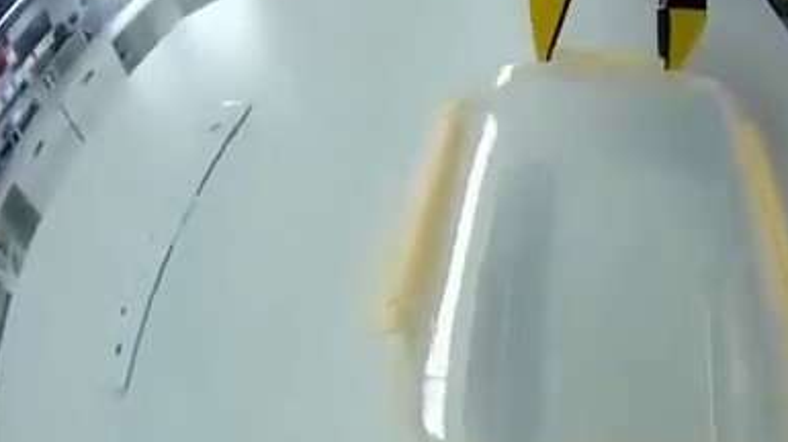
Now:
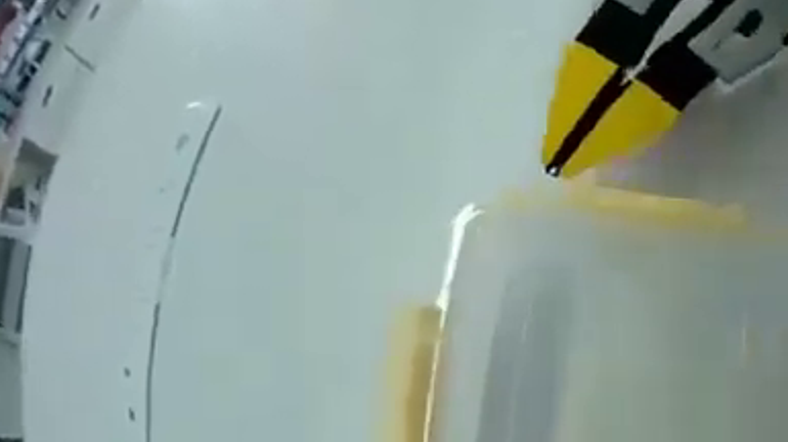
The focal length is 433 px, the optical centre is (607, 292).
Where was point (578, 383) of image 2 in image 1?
[557, 242]
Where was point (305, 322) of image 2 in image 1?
[317, 229]
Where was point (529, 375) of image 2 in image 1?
[515, 239]
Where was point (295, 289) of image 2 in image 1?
[311, 209]
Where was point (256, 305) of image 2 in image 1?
[271, 227]
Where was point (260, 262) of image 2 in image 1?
[280, 197]
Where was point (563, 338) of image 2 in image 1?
[543, 212]
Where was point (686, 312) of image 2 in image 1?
[640, 191]
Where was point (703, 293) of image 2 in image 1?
[651, 179]
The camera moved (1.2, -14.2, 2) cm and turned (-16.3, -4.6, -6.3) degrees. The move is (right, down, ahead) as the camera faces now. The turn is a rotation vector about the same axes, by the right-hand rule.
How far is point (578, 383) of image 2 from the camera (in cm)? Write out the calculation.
Same point in image 1: (557, 242)
Lens distortion: small
Without the rotation = (557, 242) rotated by (16.3, 4.6, 6.3) degrees = (603, 106)
Disparity in y = 106 - 383 = -277 px
Pixels from centre = 106 - 292 = -186 px
Depth = (focal length · move down - pixels from centre · move ahead) / disparity = (433 · (-14.2) - (-186) · 2) / (-277) = (-6148.6 - (-372)) / (-277) = -5776.6 / (-277) = 20.9 cm
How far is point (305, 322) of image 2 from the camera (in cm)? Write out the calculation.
Same point in image 1: (317, 229)
Lens distortion: too large to triangulate
Depth ≈ 20.2 cm
